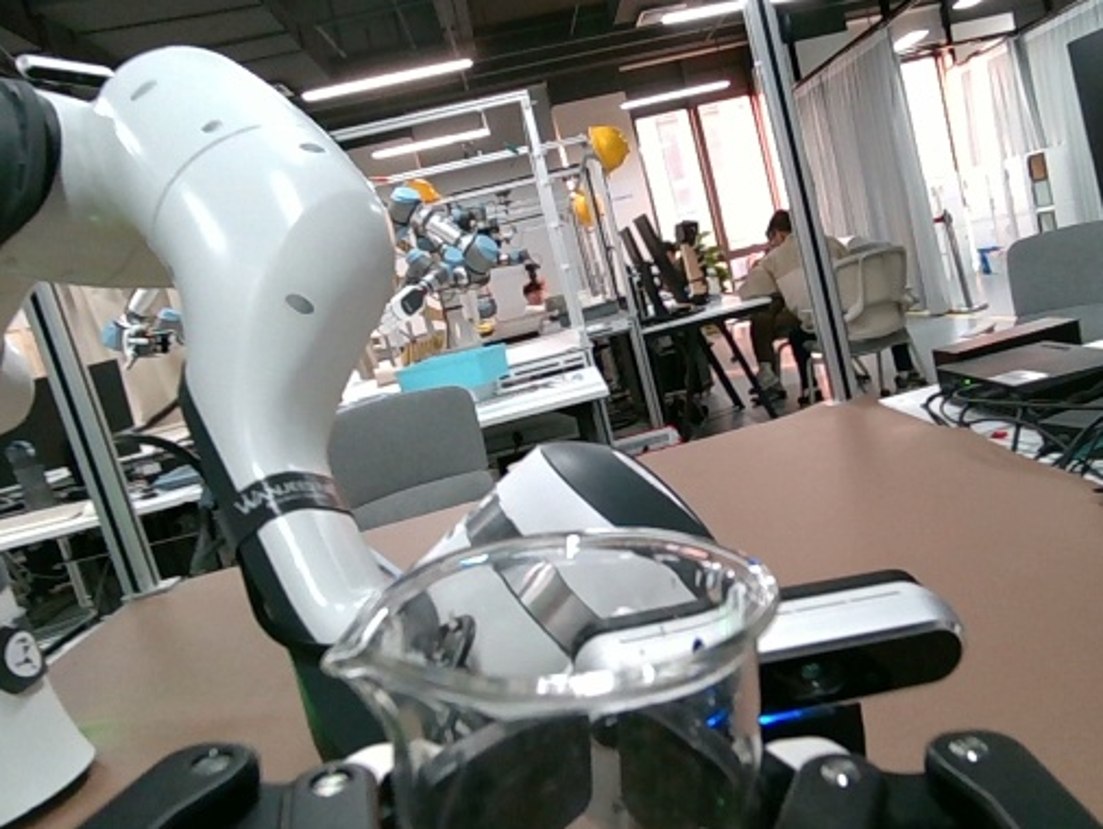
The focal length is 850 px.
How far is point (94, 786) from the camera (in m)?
0.686
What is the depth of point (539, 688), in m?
0.097
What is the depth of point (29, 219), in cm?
45.8
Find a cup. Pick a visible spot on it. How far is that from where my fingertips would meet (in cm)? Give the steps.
Where the fingertips would meet: at (612, 690), depth ≈ 16.4 cm
Cup: at (559, 683), depth ≈ 9.7 cm
Forward = object depth − fingertip depth = 9.7 − 16.4 = -6.7 cm
Right of the fingertips ≈ -0.2 cm
Down from the fingertips ≈ -2.5 cm
Total distance = √(forward² + right² + down²) = √((-6.7)² + (-0.2)² + (-2.5)²) = 7.2 cm
